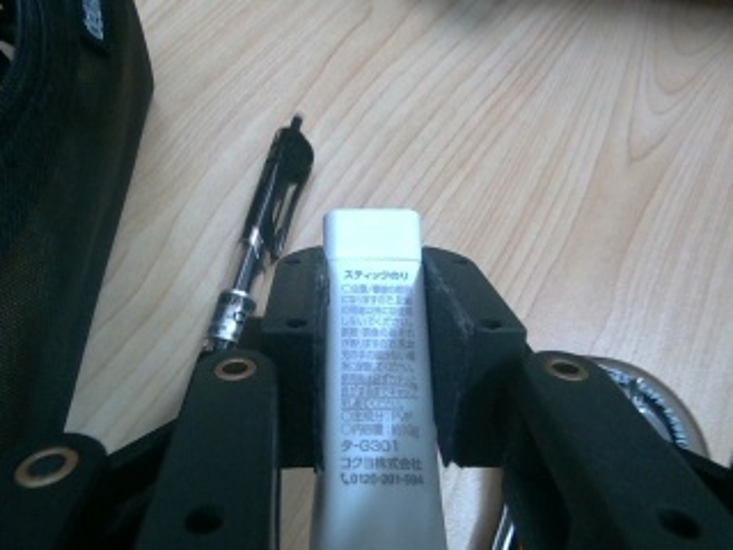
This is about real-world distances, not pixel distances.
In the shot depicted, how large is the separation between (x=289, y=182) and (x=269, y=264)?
0.099 feet

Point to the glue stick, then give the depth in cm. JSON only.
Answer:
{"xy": [374, 379], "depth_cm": 9.1}

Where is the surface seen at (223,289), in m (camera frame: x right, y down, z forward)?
(-0.043, 0.004, 0.145)

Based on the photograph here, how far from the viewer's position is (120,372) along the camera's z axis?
139 mm

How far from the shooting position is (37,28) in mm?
91

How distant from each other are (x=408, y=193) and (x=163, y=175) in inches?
3.46

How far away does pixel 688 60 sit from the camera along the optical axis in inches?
9.10

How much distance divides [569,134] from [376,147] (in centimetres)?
7.7

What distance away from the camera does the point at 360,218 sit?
0.362 ft

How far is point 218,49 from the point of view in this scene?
0.204 m

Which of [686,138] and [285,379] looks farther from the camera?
[686,138]

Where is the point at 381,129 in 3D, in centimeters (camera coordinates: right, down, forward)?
(0.5, -5.6, 19.2)

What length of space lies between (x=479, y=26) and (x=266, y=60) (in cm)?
9.8

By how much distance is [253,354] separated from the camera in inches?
2.98

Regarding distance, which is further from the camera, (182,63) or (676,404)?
(182,63)

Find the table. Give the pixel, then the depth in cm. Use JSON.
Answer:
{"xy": [582, 147], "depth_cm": 19.9}

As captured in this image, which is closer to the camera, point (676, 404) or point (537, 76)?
point (676, 404)

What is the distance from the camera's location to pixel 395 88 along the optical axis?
0.204m

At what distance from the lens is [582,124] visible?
0.674 feet
